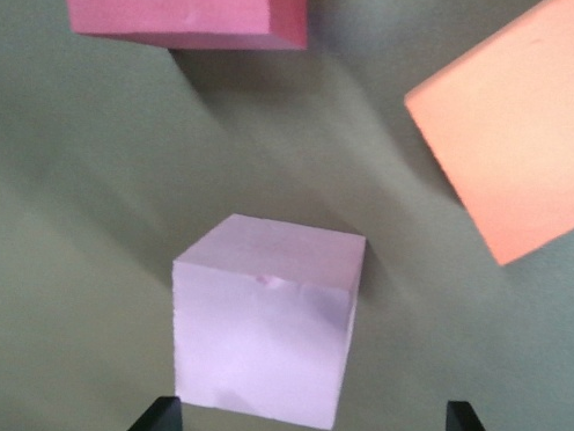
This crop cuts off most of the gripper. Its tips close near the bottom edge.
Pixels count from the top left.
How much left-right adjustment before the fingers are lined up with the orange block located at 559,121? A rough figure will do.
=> 0.07 metres right
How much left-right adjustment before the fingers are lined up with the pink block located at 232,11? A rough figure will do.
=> 0.02 metres left
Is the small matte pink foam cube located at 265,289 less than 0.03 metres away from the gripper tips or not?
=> No
